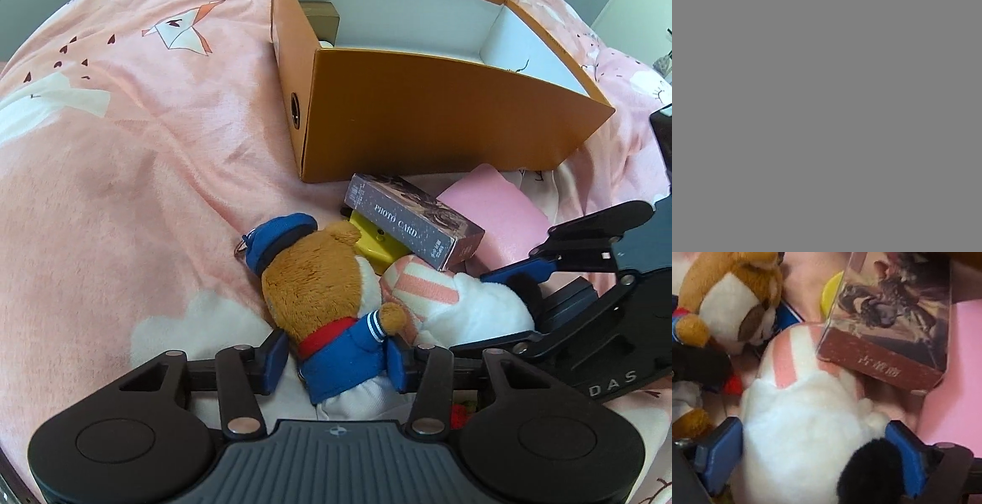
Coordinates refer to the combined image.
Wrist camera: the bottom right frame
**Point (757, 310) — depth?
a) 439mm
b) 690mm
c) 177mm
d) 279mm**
c)

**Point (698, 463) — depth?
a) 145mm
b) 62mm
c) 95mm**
c)

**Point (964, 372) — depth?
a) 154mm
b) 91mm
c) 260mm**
a)

